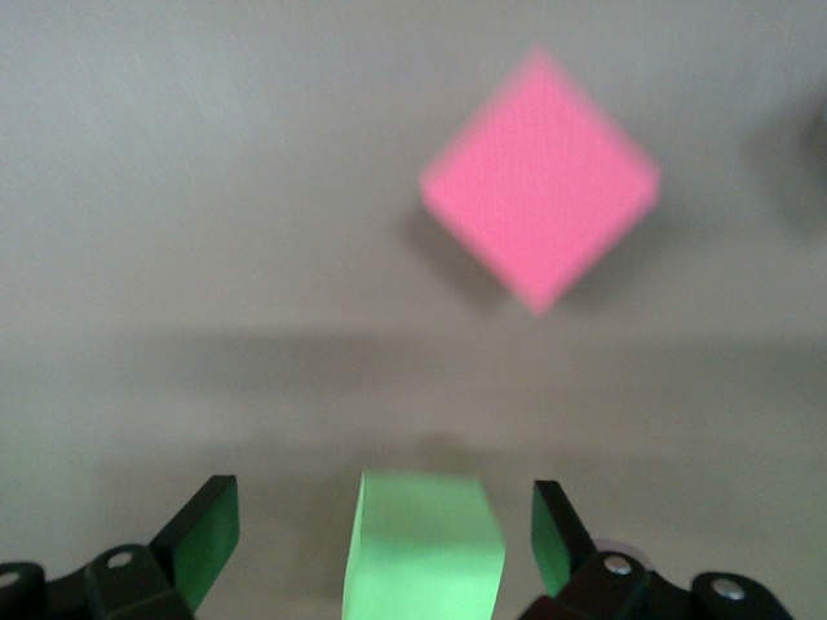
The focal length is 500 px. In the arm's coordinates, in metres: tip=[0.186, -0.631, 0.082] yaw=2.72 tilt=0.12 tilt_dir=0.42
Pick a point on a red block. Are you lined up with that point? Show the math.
Red block: at (540, 181)
Spot straight below the gripper: (410, 409)
Error right in the picture: about 0.051 m
Error up in the picture: about 0.104 m
Picture right, in the arm's axes = (cos(yaw), sin(yaw)) = (cos(2.72), sin(2.72)) = (-0.912, 0.409)
Picture up, in the arm's axes = (-sin(yaw), cos(yaw)) = (-0.409, -0.912)
Move = error right * picture right + error up * picture up = 0.051 * (-0.912, 0.409) + 0.104 * (-0.409, -0.912) = (-0.089, -0.074) m
New position = tip + move = (0.186, -0.631) + (-0.089, -0.074) = (0.097, -0.705) m
Distance to move = sqrt((-0.089)^2 + (-0.074)^2) = 0.116 m
Lined up (within 0.02 m)? 0.116 >= 0.02, so no
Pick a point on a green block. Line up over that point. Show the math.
Green block: at (425, 543)
Spot straight below the gripper: (410, 409)
Error right in the picture: about 0.012 m
Error up in the picture: about -0.023 m
Picture right, in the arm's axes = (cos(yaw), sin(yaw)) = (cos(2.72), sin(2.72)) = (-0.912, 0.409)
Picture up, in the arm's axes = (-sin(yaw), cos(yaw)) = (-0.409, -0.912)
Move = error right * picture right + error up * picture up = 0.012 * (-0.912, 0.409) + (-0.023) * (-0.409, -0.912) = (-0.002, 0.026) m
New position = tip + move = (0.186, -0.631) + (-0.002, 0.026) = (0.184, -0.605) m
Distance to move = sqrt((-0.002)^2 + 0.026^2) = 0.026 m
Lined up before moving (within 0.02 m)? 0.026 >= 0.02, so no
